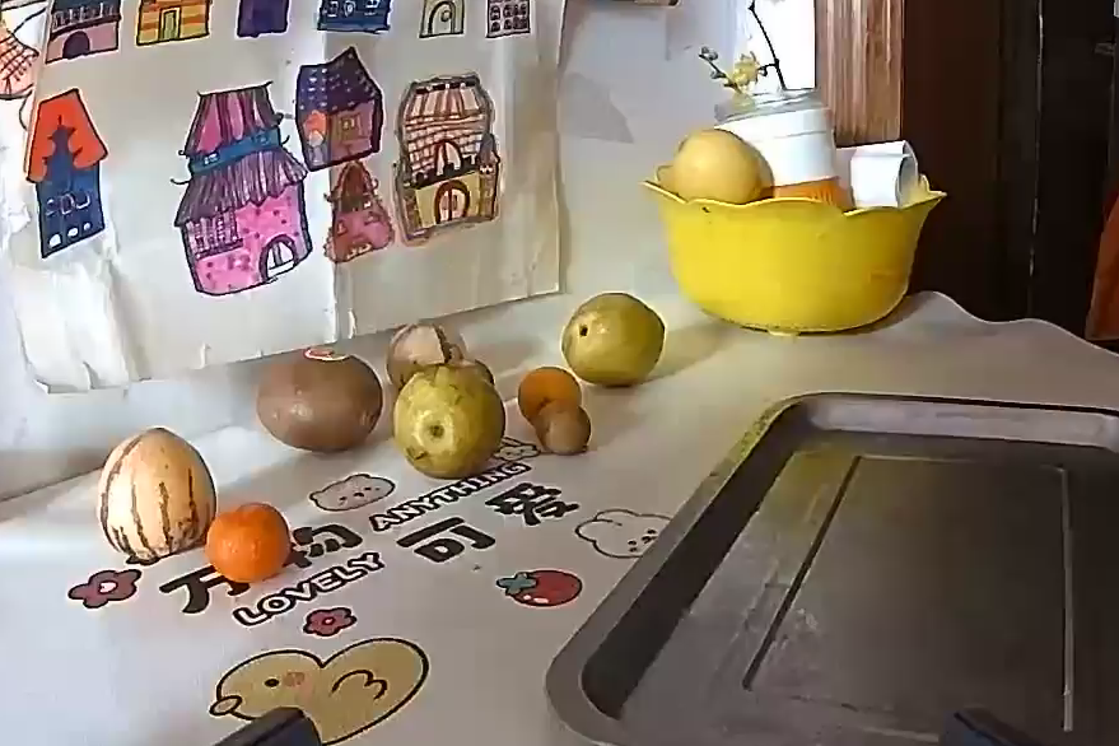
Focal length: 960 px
Prompt: Does nudging the pale fruit at pixel column 614, row 337 toward the right edge of the picture mean closing in on the small orange at pixel column 252, row 537 sideways?
Response: No.

Prompt: Name the side of the small orange at pixel column 252, row 537 where the pale fruit at pixel column 614, row 337 is, left or right.
Response: Right.

Prompt: Suppose a leash fixed at the camera lets a toy go as far as the small orange at pixel column 252, row 537 at most. Could the toy get to the pale fruit at pixel column 614, row 337?
Response: No.

Prompt: Is a rightward sweep from the image centre the one that risks meeting the metal tray at pixel column 882, row 567?
Response: Yes.

